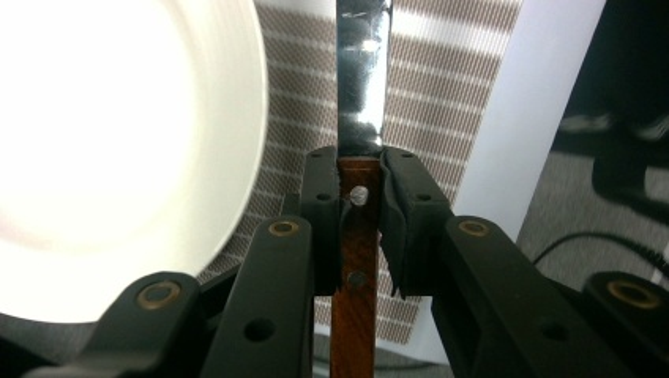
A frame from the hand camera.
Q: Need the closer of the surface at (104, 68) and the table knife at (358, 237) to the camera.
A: Should be the table knife at (358, 237).
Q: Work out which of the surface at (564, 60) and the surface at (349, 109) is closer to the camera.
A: The nearer one is the surface at (349, 109).
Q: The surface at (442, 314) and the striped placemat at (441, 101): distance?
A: They're about 0.112 meters apart.
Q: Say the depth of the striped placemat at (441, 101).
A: Maybe 0.162 meters.
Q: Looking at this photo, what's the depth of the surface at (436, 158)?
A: Roughly 0.168 meters.
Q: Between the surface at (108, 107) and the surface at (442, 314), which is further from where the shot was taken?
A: Looks like the surface at (108, 107).
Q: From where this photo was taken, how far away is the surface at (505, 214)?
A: The depth is 0.171 meters.
